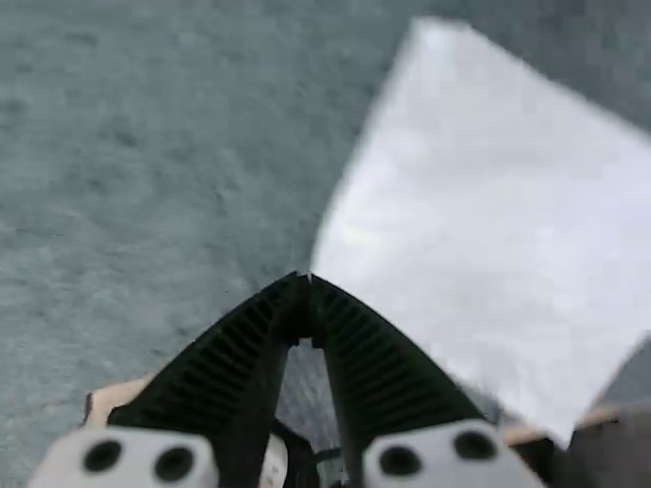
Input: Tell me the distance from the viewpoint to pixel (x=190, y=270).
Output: About 9.2 inches from the camera.
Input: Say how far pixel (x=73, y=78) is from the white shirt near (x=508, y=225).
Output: Best guess: 8.3 inches.
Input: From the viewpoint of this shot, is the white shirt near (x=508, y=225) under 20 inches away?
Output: yes
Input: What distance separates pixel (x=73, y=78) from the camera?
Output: Roughly 8.1 inches.
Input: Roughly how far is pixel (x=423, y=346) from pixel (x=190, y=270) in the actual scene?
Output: I get 5.0 inches.
